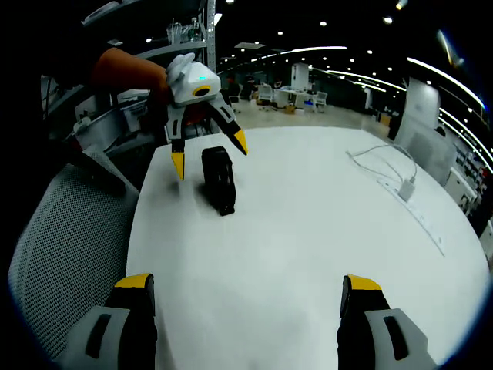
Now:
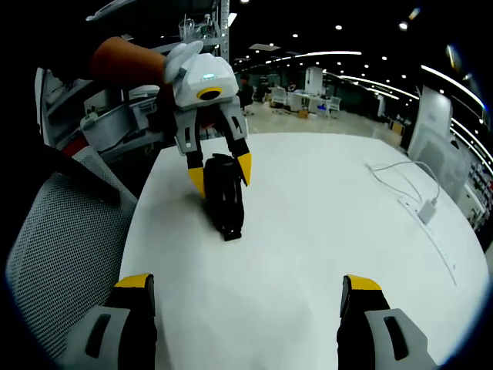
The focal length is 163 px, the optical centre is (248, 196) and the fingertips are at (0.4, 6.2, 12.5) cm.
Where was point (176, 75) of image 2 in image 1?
[176, 79]
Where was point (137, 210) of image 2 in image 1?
[140, 199]
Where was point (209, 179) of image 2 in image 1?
[206, 165]
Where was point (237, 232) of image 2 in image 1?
[231, 207]
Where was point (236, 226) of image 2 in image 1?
[230, 203]
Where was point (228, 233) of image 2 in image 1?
[223, 209]
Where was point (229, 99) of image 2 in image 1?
[216, 96]
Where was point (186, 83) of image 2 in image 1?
[186, 83]
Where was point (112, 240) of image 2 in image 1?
[116, 231]
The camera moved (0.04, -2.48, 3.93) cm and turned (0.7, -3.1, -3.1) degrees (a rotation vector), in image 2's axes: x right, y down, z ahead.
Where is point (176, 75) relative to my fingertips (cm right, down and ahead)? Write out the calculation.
In image 1: (176, 79)
Lens distortion: large, but it has little effect on this depth
Without the rotation = (176, 79) rotated by (-0.7, 3.1, 3.1) degrees = (193, 81)
Shift in x = 193 - 176 = 17 px
Pixels from centre = 193 - 248 = -55 px
Depth = (focal length * move right - pixels from centre * move ahead) / shift = (163 * 0.04 - (-55) * 3.93) / 17 = (6.52 - (-216.15)) / 17 = 222.67 / 17 = 13.1 cm
Right of the camera: about -8.0 cm
Down from the camera: about -13.3 cm
Offset = (right, down, depth) - fingertips = (-8.0, -13.3, 13.1) - (0.4, 6.2, 12.5) = (-8.4, -19.5, 0.6) cm
If I closed now, would that point be between the fingertips? no
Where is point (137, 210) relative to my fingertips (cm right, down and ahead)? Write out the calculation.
In image 1: (140, 199)
Lens distortion: too large to triangulate
Depth: about 25.6 cm
Right of the camera: about -20.8 cm
Down from the camera: about 2.5 cm
Offset = (right, down, depth) - fingertips = (-20.8, 2.5, 25.6) - (0.4, 6.2, 12.5) = (-21.2, -3.7, 13.1) cm
If I closed now, would that point be between the fingertips? no
